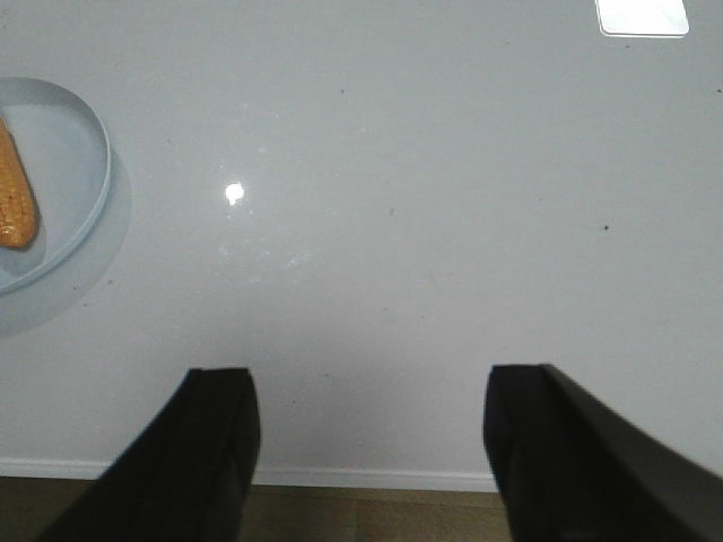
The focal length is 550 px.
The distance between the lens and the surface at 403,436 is 13.2 in.
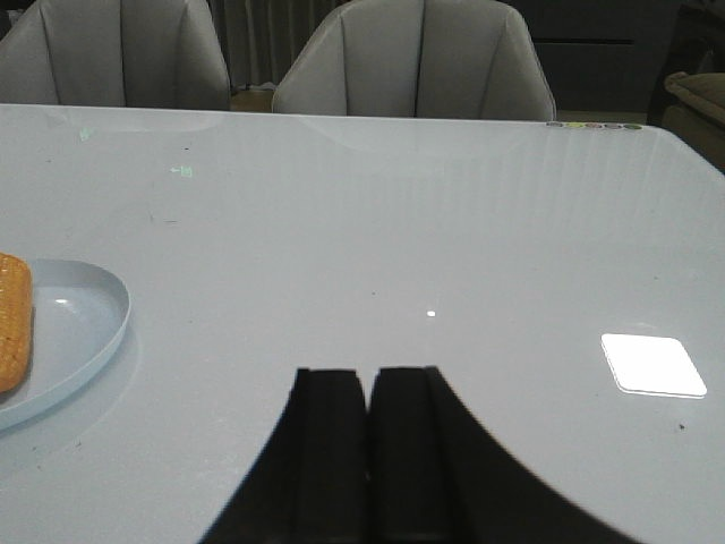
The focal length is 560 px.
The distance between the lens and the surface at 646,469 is 11.9 in.
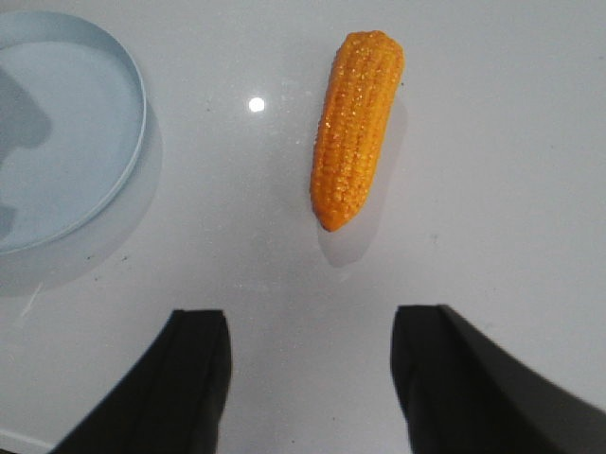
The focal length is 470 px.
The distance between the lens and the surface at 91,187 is 12.5 in.
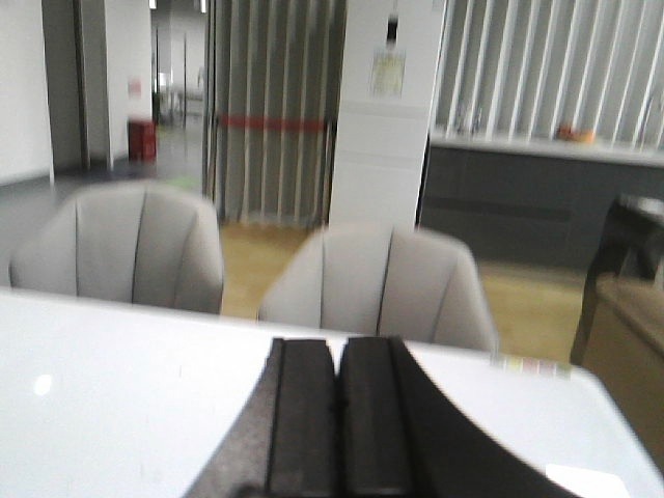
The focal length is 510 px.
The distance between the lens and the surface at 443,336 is 40.2 in.
